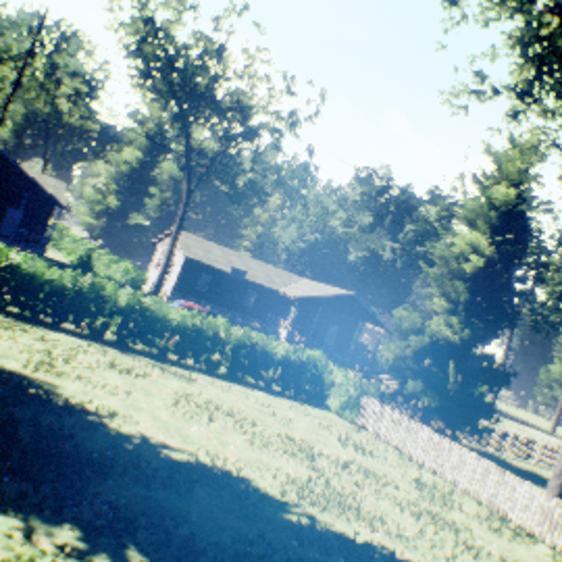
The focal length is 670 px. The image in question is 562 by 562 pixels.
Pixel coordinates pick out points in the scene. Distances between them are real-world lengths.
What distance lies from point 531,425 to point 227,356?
60.8m

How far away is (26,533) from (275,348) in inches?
826

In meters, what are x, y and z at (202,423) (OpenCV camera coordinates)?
(-2.09, 3.91, 18.78)

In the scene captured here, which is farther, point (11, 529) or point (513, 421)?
point (513, 421)

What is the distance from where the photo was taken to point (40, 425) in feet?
44.5

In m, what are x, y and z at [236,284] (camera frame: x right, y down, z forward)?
(-4.10, 0.21, 64.54)

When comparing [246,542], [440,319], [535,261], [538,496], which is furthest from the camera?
[535,261]

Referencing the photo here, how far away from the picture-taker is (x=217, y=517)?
12.1 m

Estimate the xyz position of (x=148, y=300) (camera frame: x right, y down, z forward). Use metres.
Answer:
(-5.35, 0.77, 27.88)

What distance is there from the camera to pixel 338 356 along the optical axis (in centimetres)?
6367

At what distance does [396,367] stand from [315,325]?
2984 cm

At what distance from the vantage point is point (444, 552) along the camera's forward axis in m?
14.8

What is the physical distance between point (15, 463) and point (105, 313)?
15797mm

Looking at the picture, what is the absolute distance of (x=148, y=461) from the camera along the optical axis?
538 inches

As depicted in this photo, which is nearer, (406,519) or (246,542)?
(246,542)

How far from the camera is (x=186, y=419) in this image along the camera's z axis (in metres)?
18.6

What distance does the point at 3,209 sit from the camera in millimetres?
52313

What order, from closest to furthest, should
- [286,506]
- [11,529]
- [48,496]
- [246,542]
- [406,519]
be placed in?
[11,529], [48,496], [246,542], [286,506], [406,519]

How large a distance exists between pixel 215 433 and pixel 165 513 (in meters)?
6.70

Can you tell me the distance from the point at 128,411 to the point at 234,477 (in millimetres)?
3840

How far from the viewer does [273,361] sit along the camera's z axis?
29.8 m

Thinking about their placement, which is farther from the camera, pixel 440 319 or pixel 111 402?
pixel 440 319

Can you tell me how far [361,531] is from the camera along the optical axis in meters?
14.2
